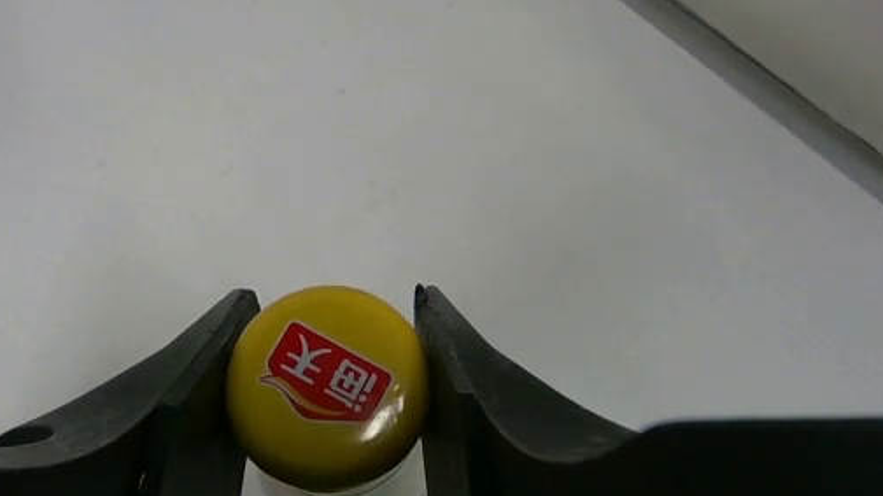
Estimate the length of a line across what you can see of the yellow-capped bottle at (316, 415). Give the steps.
Real span ≈ 3.1 cm
Endpoints: (230, 415), (424, 415)
Span in pixels = 424 − 230 = 194 px
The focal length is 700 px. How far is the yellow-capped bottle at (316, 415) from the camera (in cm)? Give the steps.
Depth = focal length × real span / span in pixels = 700 × 3.1 / 194 = 11.2 cm
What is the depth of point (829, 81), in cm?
33.3
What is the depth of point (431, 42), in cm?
39.9
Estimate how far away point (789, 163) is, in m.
0.330
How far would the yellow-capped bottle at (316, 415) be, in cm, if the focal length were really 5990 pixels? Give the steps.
Depth = focal length × real span / span in pixels = 5990 × 3.1 / 194 = 95.7 cm
